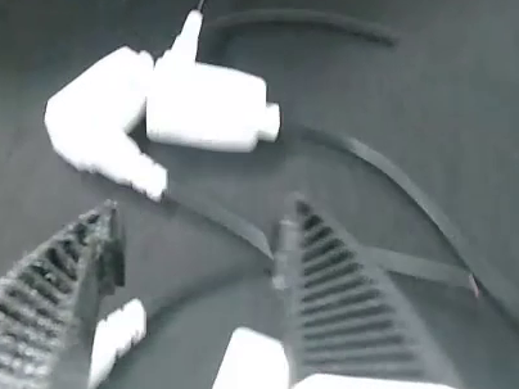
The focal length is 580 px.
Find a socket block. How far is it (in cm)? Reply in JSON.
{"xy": [207, 120], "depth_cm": 25.1}
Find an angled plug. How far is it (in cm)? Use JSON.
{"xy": [93, 131], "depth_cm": 24.8}
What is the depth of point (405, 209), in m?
0.237
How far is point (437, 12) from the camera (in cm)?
29.3
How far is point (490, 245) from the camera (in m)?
0.226
